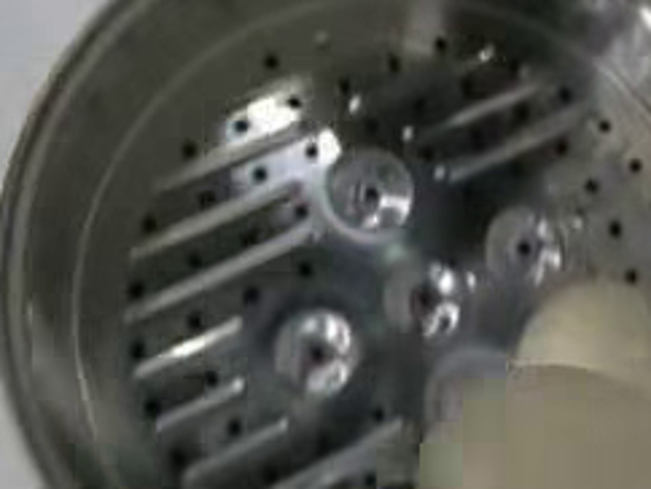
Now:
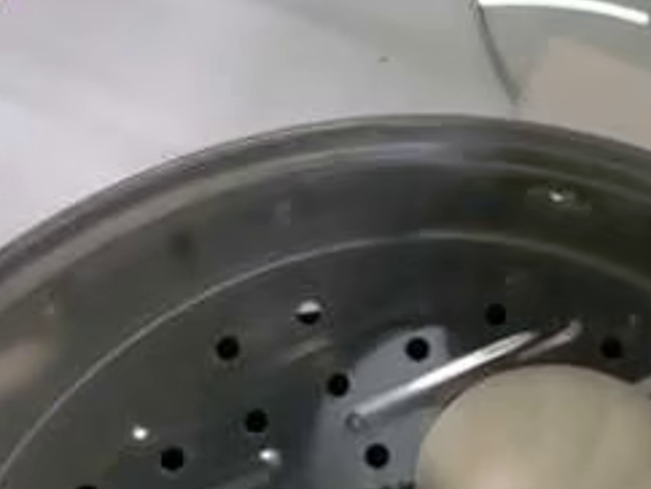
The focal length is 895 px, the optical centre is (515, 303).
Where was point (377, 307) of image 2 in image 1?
[365, 36]
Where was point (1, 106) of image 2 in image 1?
out of view
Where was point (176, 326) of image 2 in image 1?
[236, 45]
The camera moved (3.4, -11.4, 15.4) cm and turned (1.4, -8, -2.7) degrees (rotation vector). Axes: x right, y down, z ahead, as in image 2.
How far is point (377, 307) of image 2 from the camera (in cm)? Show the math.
Match in image 1: (365, 36)
Lens distortion: small
Without the rotation = (365, 36) rotated by (-1.4, 8, 2.7) degrees = (504, 59)
Disparity in y = 59 − 307 = -248 px
Pixels from centre = 59 − 303 = -244 px
Depth = (focal length × move down − pixels from centre × move ahead) / disparity = (895 × (-11.4) − (-244) × 15.4) / (-248) = (-10203 − (-3757.6)) / (-248) = -6445.4 / (-248) = 26.0 cm
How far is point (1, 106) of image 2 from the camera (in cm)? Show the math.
Match in image 1: out of view, so can't triangulate
Depth by eye ≈ 42.4 cm
